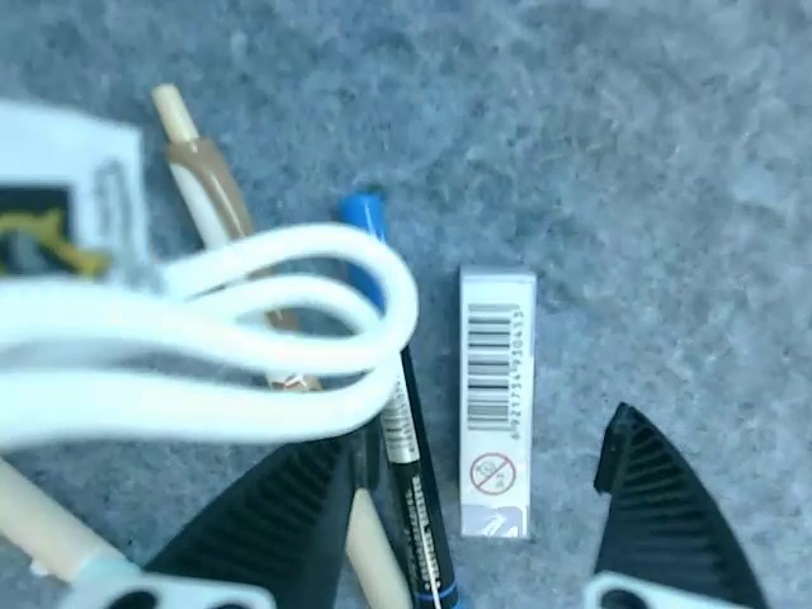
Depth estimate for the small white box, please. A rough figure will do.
About 5 in
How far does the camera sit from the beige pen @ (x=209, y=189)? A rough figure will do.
About 5 in
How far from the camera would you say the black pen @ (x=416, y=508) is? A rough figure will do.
About 5 in
